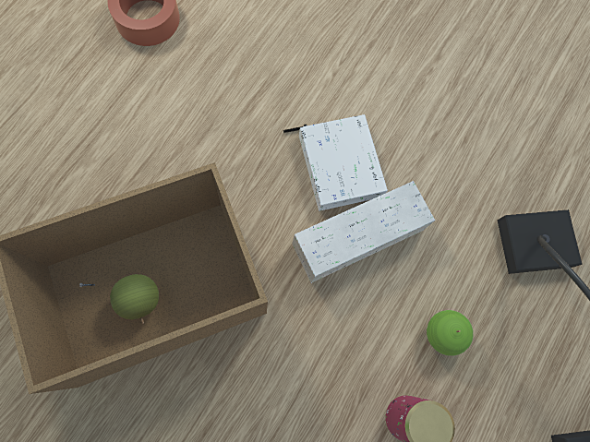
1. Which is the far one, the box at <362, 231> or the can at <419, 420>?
That's the box.
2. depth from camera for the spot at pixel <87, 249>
82.1 centimetres.
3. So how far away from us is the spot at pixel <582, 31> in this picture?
Roughly 100.2 centimetres.
